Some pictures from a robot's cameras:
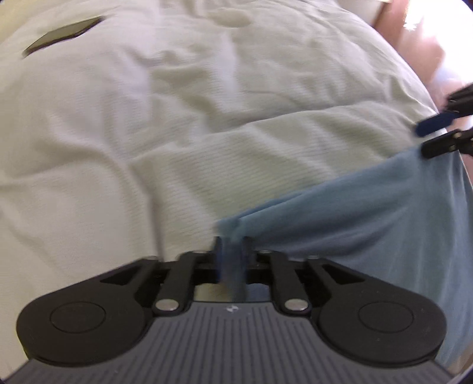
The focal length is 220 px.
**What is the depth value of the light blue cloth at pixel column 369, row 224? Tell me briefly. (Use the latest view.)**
About 0.152 m.

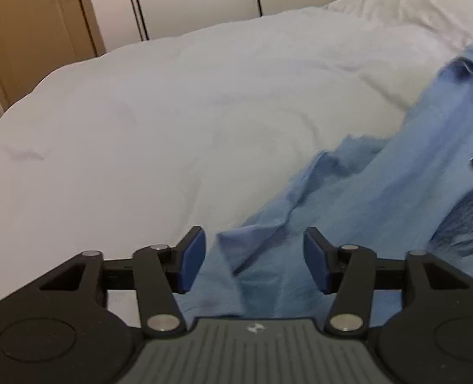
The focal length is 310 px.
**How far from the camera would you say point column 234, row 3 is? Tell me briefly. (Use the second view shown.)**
It's 1.703 m away.

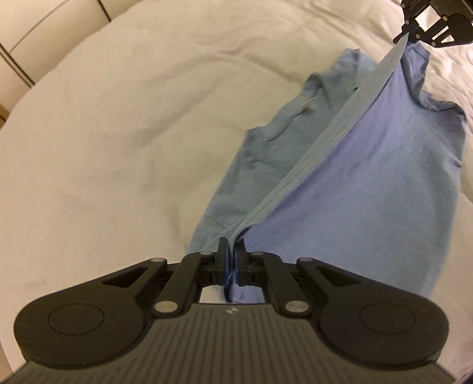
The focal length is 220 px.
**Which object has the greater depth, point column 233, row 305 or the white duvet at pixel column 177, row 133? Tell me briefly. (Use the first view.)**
The white duvet at pixel column 177, row 133.

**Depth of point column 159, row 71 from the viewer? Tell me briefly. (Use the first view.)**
0.220 m.

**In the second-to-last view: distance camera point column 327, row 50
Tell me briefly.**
Looks like 0.598 m.

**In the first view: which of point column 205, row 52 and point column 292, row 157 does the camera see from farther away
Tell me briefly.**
I'd go with point column 205, row 52.

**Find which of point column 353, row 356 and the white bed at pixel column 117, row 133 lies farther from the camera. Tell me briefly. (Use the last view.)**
The white bed at pixel column 117, row 133 lies farther out.

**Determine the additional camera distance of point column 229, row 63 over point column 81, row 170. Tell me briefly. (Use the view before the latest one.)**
Roughly 0.222 m.

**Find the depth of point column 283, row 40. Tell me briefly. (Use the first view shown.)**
The depth is 0.231 m.

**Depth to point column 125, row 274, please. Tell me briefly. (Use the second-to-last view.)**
Approximately 0.098 m.

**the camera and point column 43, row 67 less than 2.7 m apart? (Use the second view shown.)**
Yes

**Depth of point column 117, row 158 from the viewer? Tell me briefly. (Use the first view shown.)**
I'd say 0.197 m.

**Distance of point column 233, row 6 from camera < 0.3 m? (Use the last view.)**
No

